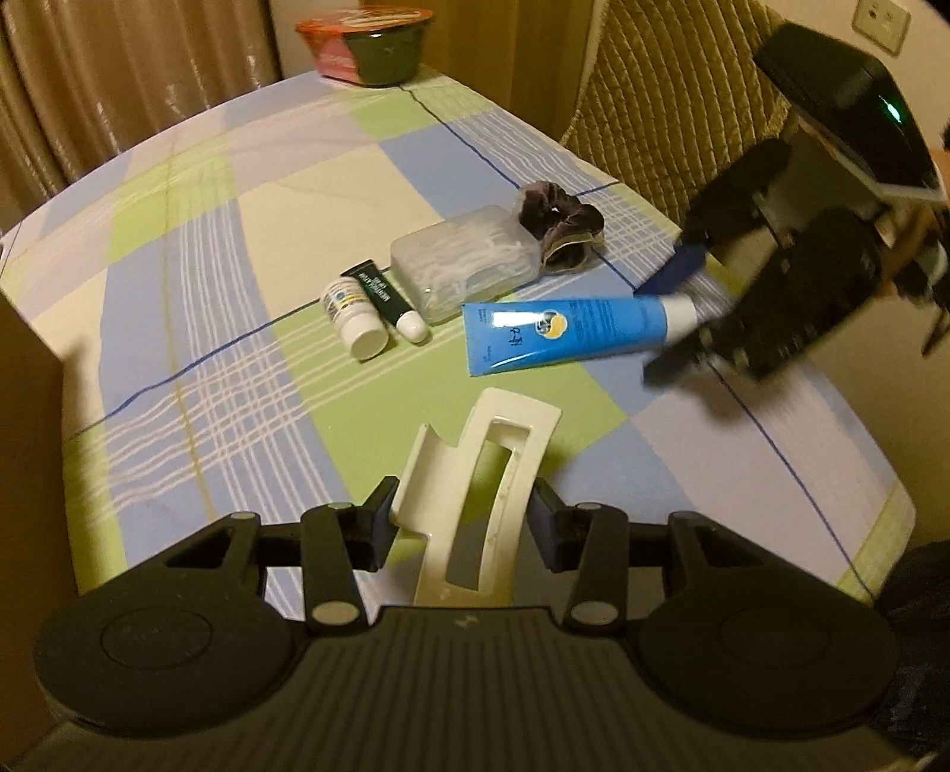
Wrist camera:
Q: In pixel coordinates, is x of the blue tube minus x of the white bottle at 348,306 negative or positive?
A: positive
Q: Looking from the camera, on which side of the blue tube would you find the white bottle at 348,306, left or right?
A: left
